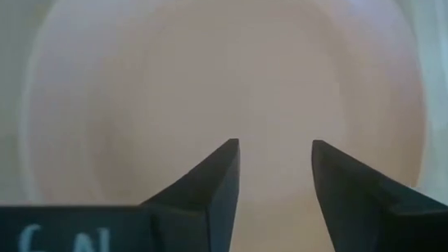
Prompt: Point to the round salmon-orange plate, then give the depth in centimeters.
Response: [237, 63], 19.1 cm

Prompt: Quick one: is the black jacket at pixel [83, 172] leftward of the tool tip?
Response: not in the image

